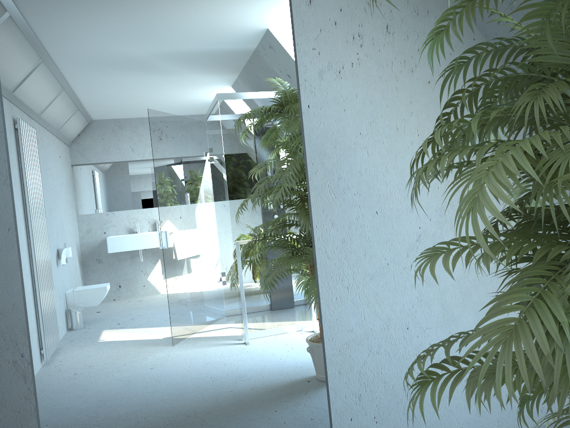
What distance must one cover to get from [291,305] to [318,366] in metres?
0.28

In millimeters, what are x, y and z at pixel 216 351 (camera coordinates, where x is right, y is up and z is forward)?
(-270, -539, 1939)

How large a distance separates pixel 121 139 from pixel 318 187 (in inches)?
31.0

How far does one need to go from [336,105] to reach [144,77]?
2.52ft

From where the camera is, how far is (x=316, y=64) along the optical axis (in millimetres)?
2022

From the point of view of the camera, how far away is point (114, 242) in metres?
1.84

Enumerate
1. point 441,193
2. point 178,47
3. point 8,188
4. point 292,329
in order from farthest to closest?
1. point 441,193
2. point 292,329
3. point 178,47
4. point 8,188

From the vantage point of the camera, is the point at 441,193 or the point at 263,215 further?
the point at 441,193

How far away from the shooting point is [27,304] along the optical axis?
5.80 ft

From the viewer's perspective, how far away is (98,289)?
183cm

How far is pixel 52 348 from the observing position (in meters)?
1.79

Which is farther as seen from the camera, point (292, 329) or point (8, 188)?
point (292, 329)

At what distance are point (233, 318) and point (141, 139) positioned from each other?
0.78 m

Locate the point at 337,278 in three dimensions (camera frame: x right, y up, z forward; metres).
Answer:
(0.22, -0.27, 2.05)

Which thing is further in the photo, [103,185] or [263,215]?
[263,215]

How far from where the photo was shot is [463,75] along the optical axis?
1435 mm

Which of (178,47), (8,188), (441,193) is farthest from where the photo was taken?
(441,193)

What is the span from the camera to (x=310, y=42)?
6.62 feet

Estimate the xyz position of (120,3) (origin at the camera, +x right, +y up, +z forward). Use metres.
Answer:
(-0.61, 0.78, 1.84)

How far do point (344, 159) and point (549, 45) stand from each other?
40.6 inches

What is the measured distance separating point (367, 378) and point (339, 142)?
1.00 metres

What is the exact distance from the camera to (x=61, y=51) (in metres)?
1.79

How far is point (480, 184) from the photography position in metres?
0.87
